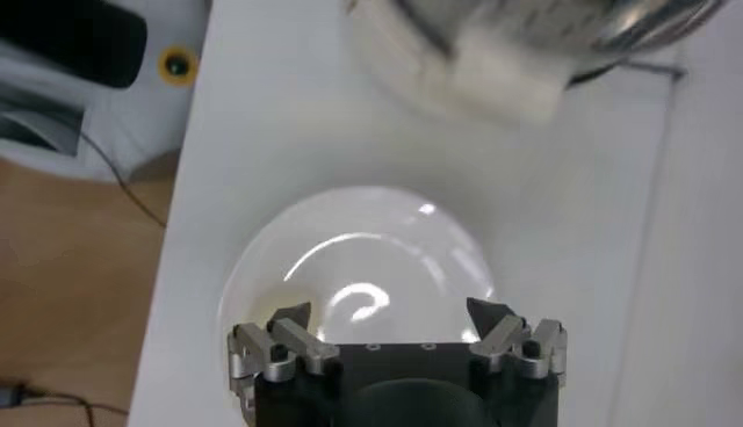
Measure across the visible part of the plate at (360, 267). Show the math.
Real size ~ 27.6 cm
Edge pixels: (236, 264), (487, 264)
Apparent size = 487 - 236 = 251 px
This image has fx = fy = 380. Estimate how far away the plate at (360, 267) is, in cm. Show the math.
Depth = focal length * real size / apparent size = 380 * 27.6 / 251 = 41.8 cm
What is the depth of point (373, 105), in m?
0.436
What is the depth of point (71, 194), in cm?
104.5
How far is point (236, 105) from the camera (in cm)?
40.6
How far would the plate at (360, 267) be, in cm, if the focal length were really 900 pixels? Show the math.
Depth = focal length * real size / apparent size = 900 * 27.6 / 251 = 99.0 cm
